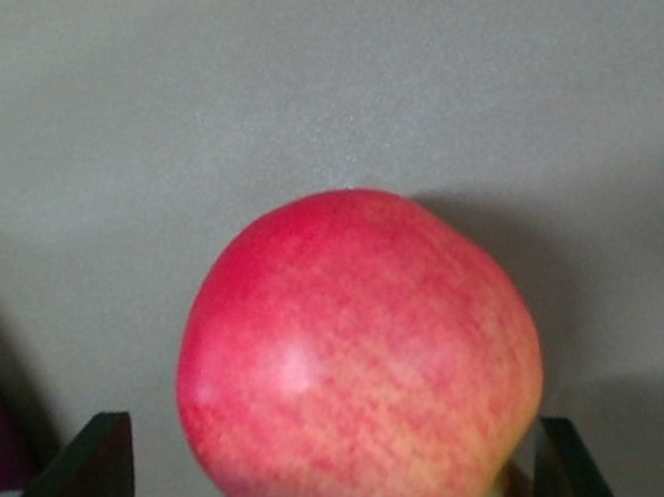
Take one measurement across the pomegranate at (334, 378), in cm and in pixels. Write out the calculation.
Actual size ~ 8.0 cm
Edges: (177, 378), (540, 378)
Apparent size = 540 - 177 = 363 px
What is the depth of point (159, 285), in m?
0.226
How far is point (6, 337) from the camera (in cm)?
24.3
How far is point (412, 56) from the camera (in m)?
0.203
